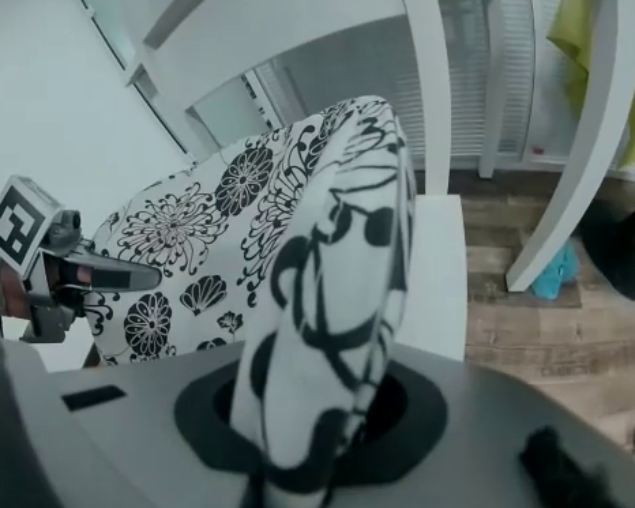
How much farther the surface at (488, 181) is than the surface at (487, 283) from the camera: 17.1 centimeters.
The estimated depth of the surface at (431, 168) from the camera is 19.6 centimeters.
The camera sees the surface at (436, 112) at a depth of 14.7 centimeters.
